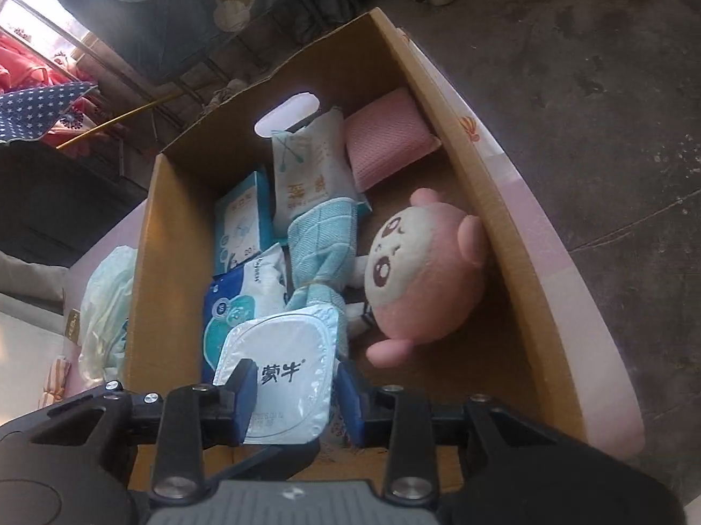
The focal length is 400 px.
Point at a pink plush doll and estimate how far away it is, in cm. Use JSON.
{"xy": [423, 264], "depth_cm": 23.0}
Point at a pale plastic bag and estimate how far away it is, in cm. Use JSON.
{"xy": [106, 300], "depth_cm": 41.3}
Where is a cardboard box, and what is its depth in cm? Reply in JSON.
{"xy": [506, 354], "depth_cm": 24.1}
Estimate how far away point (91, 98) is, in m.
1.475
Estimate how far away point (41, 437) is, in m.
0.065
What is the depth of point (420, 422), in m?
0.077
